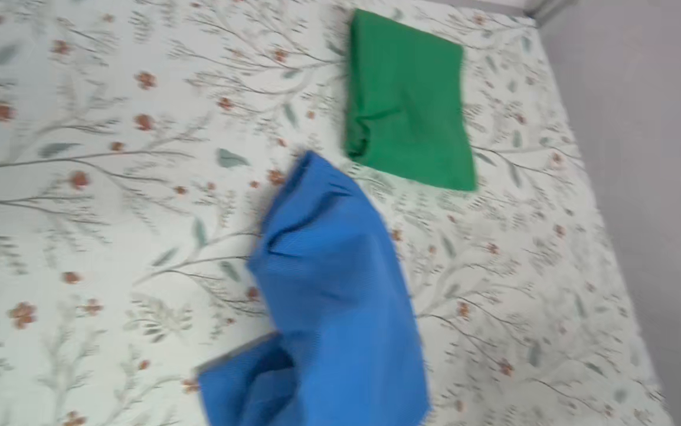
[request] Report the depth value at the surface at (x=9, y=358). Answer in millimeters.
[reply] Somewhere near 228 millimeters.
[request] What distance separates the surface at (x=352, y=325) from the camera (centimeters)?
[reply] Approximately 28.4 centimeters.
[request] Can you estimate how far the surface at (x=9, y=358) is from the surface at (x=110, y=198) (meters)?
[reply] It comes to 0.131 meters.
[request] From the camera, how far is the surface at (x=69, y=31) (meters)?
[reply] It's 0.328 meters away.
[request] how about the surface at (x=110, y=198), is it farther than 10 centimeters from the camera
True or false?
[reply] true
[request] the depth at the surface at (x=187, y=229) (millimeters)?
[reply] I'd say 323 millimeters.
